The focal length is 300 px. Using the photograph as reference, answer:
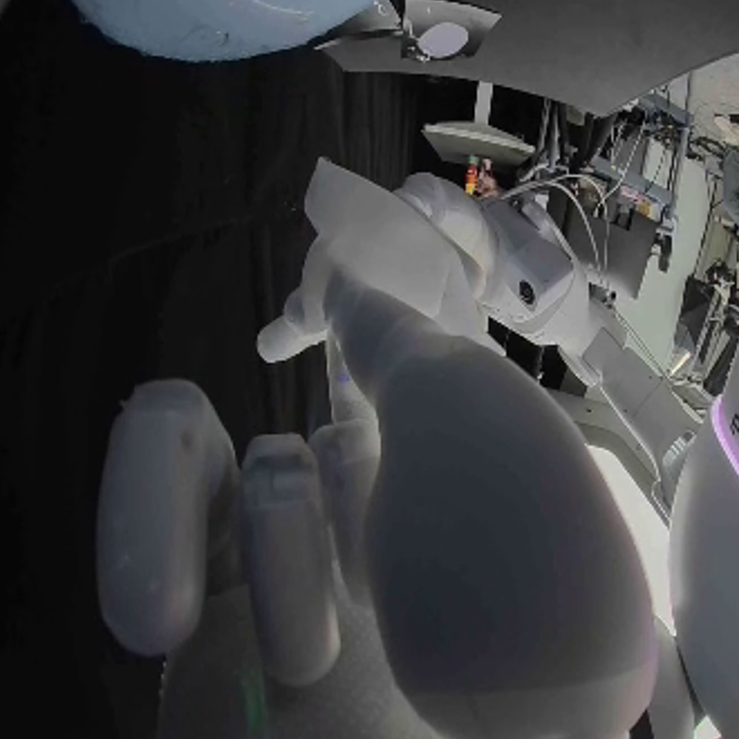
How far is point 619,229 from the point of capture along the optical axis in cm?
107.5

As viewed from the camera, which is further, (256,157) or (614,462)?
(614,462)

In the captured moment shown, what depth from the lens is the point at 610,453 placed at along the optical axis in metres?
2.217

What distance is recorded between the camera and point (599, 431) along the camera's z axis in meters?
2.486

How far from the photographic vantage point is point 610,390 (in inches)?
15.13

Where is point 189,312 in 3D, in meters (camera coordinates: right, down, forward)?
(-0.468, -0.125, 0.713)

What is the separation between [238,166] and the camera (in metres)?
0.768

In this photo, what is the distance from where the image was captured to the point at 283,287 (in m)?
1.144

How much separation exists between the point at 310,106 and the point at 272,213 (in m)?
0.401

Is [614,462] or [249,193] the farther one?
[614,462]

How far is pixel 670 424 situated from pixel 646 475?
2.689 metres

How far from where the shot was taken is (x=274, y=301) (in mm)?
1102

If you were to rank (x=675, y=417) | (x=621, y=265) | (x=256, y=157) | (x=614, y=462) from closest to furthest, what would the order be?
(x=675, y=417), (x=256, y=157), (x=621, y=265), (x=614, y=462)

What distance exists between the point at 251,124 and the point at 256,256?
33.3cm

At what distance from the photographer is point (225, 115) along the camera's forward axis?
0.663 meters

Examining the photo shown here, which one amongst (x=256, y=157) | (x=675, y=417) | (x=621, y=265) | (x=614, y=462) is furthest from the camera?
(x=614, y=462)

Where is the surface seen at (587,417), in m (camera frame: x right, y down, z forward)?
(2.344, 0.377, 2.670)

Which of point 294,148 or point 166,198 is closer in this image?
point 166,198

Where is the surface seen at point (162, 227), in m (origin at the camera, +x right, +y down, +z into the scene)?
(-0.472, -0.262, 0.580)

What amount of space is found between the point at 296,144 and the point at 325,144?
24.1 cm

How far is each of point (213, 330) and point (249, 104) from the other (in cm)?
53.3

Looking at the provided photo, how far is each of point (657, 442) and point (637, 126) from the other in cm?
152.7

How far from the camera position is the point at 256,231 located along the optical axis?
0.922m
